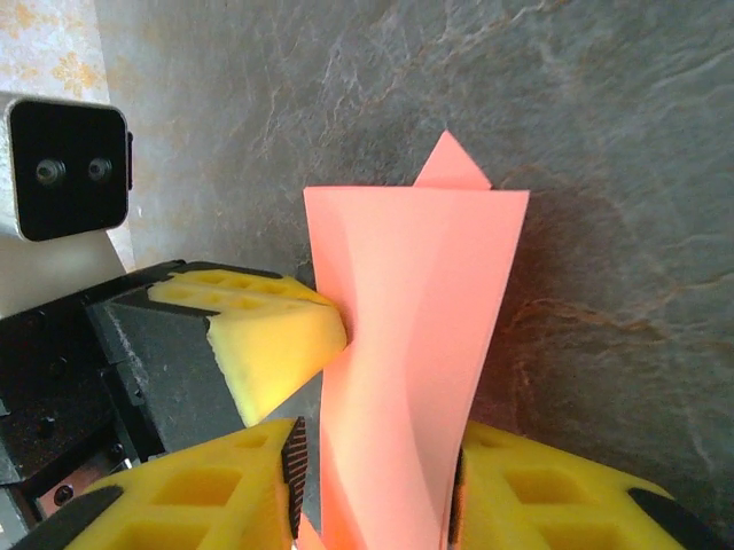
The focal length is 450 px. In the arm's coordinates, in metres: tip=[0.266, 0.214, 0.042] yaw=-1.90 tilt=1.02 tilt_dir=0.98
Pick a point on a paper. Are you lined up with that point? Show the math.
Paper: at (414, 260)
Going straight down, the gripper lands at: (441, 413)
Gap right in the picture ~ -0.012 m
Gap up in the picture ~ 0.033 m
Picture right, in the arm's axes = (cos(yaw), sin(yaw)) = (cos(-1.90), sin(-1.90)) = (-0.323, -0.946)
Picture up, in the arm's axes = (-sin(yaw), cos(yaw)) = (0.946, -0.323)
Move = gap right * picture right + gap up * picture up = -0.012 * (-0.323, -0.946) + 0.033 * (0.946, -0.323) = (0.035, 0.001) m
Target = tip + move = (0.266, 0.214) + (0.035, 0.001) = (0.301, 0.215) m
Length of the move = sqrt(0.035**2 + 0.001**2) = 0.035 m
Lined up (within 0.02 m)? 0.035 >= 0.02, so no
